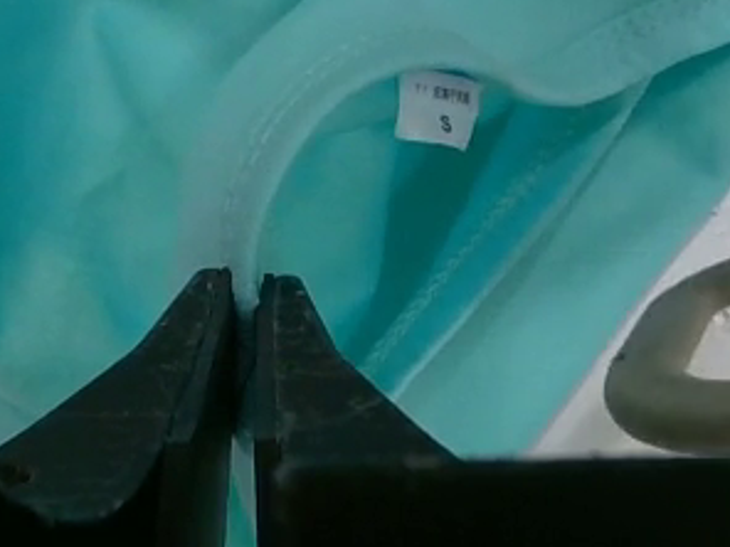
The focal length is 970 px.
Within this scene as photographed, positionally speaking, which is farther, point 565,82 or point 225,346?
point 565,82

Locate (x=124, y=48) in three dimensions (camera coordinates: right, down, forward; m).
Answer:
(-0.061, -0.057, 0.237)

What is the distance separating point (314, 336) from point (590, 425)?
5.74 inches

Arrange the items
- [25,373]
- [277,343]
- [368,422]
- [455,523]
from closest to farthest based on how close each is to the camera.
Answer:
1. [455,523]
2. [368,422]
3. [277,343]
4. [25,373]

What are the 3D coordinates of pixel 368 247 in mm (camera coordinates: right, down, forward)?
(1, -6, 224)

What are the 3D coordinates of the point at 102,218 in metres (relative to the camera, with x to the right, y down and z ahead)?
(-0.066, -0.014, 0.237)

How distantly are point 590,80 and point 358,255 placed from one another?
0.06 m

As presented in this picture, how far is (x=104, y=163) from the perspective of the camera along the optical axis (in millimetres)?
238

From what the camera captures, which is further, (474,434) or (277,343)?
(474,434)

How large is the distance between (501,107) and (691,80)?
4.2 cm

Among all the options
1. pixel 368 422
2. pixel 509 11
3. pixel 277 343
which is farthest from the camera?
pixel 509 11

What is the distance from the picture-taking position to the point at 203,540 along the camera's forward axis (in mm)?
96

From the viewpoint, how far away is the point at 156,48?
0.24m

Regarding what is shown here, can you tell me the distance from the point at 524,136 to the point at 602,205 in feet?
0.08

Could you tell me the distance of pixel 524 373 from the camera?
0.23 meters

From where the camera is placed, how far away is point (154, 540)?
0.209 feet

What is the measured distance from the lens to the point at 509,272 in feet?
0.73

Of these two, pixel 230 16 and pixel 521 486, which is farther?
pixel 230 16

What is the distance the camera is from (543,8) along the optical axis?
0.665 ft

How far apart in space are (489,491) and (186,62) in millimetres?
216

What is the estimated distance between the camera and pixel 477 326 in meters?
0.23

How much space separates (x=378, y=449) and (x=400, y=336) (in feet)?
0.46

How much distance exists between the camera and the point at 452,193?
224mm
